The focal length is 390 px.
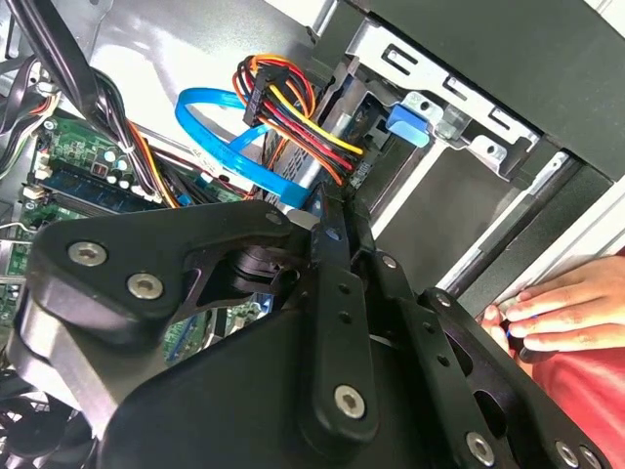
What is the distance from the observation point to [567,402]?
596 mm

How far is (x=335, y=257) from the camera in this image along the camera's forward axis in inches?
4.37

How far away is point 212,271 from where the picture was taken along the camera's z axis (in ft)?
0.326

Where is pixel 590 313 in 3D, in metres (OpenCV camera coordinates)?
(0.277, 0.081, 0.379)

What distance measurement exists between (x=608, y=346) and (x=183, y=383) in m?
0.458

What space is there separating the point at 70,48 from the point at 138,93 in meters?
0.134

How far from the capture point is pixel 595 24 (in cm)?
12.2

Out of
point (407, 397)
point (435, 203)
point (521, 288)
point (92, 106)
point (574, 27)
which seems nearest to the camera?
point (407, 397)

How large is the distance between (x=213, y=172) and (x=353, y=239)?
0.148 m

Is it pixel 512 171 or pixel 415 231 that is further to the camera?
pixel 415 231

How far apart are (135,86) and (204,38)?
0.062 m

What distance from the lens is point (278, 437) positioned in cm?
6.1

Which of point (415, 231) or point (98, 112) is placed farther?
point (415, 231)

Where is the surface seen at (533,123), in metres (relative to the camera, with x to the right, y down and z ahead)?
(0.080, -0.039, 0.138)

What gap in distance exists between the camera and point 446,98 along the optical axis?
135mm

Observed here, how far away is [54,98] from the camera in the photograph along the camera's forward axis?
0.241m

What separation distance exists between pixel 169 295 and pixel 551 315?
429 millimetres

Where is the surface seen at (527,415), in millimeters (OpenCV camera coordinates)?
(49, 42, 87)

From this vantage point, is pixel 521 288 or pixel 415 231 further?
pixel 521 288

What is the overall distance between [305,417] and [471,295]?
0.140 metres

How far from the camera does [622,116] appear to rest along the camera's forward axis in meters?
0.140

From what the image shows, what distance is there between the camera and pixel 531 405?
0.089 meters

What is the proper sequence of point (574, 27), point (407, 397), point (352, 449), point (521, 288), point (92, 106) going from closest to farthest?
point (352, 449)
point (407, 397)
point (574, 27)
point (92, 106)
point (521, 288)
